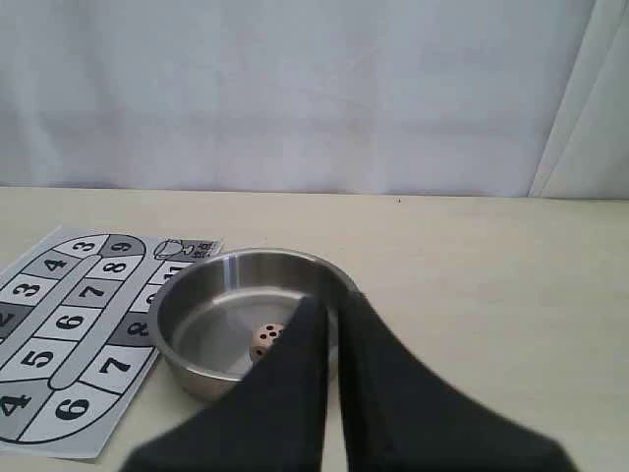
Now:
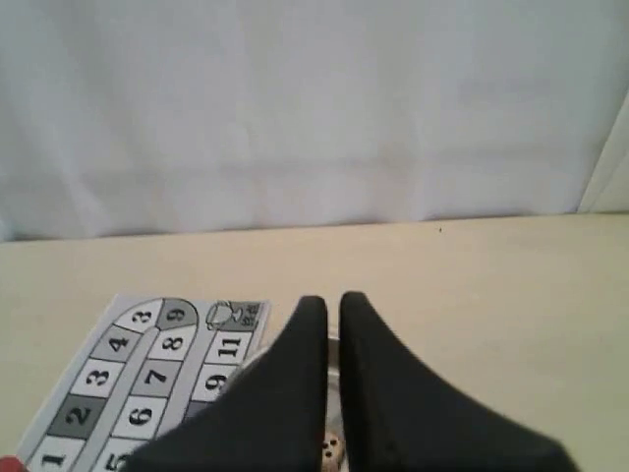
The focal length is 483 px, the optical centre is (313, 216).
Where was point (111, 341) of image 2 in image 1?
[47, 262]
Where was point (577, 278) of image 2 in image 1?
[527, 242]
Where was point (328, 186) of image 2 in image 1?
[292, 148]
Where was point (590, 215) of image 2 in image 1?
[538, 201]
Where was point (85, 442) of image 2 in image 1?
[3, 339]
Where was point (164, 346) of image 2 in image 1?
[105, 269]
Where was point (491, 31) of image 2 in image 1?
[453, 1]
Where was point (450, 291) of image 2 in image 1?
[406, 244]
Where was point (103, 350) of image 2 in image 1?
[37, 269]
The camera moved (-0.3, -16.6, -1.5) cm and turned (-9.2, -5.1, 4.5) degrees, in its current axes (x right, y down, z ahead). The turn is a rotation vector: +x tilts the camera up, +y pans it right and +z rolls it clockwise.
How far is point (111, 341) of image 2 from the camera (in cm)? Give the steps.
Match in image 1: (47, 262)
Lens distortion: small
Without the rotation = (47, 262) rotated by (9.2, 5.1, -4.5) degrees = (103, 202)
Parallax in y = 202 − 341 = -139 px
Pixels from centre = 202 − 216 = -14 px
Depth = (focal length × move down − pixels from centre × move ahead) ÷ parallax = (483 × (-16.6) − (-14) × (-1.5)) ÷ (-139) = (-8017.8 − 21) ÷ (-139) = -8038.8 ÷ (-139) = 57.8 cm
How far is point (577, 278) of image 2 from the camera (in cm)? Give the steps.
Match in image 1: (527, 242)
Lens distortion: small
Without the rotation = (527, 242) rotated by (9.2, 5.1, -4.5) degrees = (581, 144)
Parallax in y = 144 − 278 = -134 px
Pixels from centre = 144 − 216 = -72 px
Depth = (focal length × move down − pixels from centre × move ahead) ÷ parallax = (483 × (-16.6) − (-72) × (-1.5)) ÷ (-134) = (-8017.8 − 108) ÷ (-134) = -8125.8 ÷ (-134) = 60.6 cm
